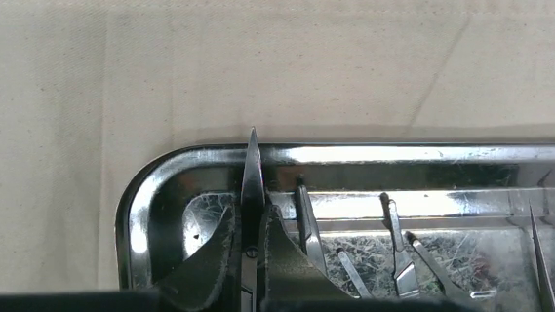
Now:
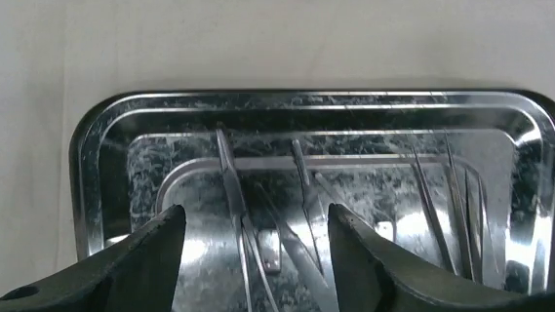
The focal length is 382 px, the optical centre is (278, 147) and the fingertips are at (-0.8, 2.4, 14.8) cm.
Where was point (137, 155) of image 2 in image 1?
[195, 215]
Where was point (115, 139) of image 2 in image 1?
[170, 198]
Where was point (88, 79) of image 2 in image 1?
[134, 124]
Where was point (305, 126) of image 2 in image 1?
[402, 183]
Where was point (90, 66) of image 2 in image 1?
[137, 108]
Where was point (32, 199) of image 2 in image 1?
[66, 268]
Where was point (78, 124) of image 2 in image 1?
[127, 184]
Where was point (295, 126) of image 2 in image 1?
[389, 183]
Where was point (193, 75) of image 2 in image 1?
[269, 120]
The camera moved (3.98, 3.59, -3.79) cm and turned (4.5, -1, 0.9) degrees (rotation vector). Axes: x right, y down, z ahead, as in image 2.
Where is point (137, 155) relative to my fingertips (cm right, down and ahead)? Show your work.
Same point in image 1: (195, 215)
Lens distortion: small
Corrected for the turn = (195, 215) rotated by (-4.5, 1, -0.9) degrees = (202, 247)
Disparity in y = 247 - 155 = 92 px
Pixels from centre = 247 - 147 = 100 px
Depth = (focal length * move down - pixels from centre * move ahead) / disparity = (382 * 3.59 - 100 * (-3.79)) / 92 = (1371.38 - (-379)) / 92 = 1750.38 / 92 = 19.0 cm
Right of the camera = (x - centre x) * depth / focal length = (137 - 278) * 19.0 / 382 = -7.0 cm
Down from the camera = (y - centre y) * depth / focal length = (155 - 147) * 19.0 / 382 = 0.4 cm
From the fingertips = (right, down, depth) - fingertips = (-7.0, 0.4, 19.0) - (-0.8, 2.4, 14.8) = (-6.2, -2.0, 4.2) cm
If I closed now, would that point be between the fingertips? no
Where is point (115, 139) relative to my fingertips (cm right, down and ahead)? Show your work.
Same point in image 1: (170, 198)
Lens distortion: small
Corrected for the turn = (170, 198) rotated by (-4.5, 1, -0.9) degrees = (177, 230)
Disparity in y = 230 - 139 = 91 px
Pixels from centre = 230 - 147 = 83 px
Depth = (focal length * move down - pixels from centre * move ahead) / disparity = (382 * 3.59 - 83 * (-3.79)) / 91 = (1371.38 - (-314.57)) / 91 = 1685.95 / 91 = 18.5 cm
Right of the camera = (x - centre x) * depth / focal length = (115 - 278) * 18.5 / 382 = -7.9 cm
Down from the camera = (y - centre y) * depth / focal length = (139 - 147) * 18.5 / 382 = -0.4 cm
From the fingertips = (right, down, depth) - fingertips = (-7.9, -0.4, 18.5) - (-0.8, 2.4, 14.8) = (-7.1, -2.8, 3.7) cm
If I closed now, would that point be between the fingertips? no
